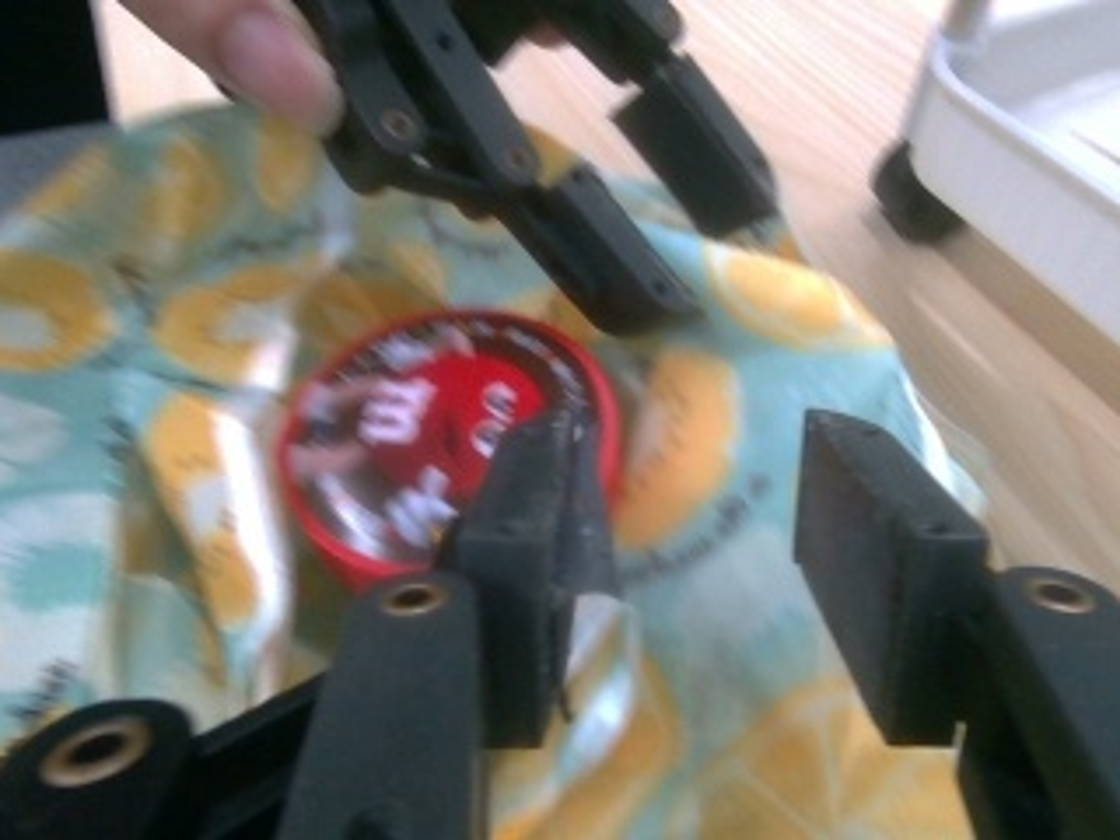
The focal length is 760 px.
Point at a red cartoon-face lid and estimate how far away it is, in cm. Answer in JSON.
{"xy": [404, 411], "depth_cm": 14.3}
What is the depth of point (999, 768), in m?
0.068
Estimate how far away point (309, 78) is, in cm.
11.8
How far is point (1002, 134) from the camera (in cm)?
21.1
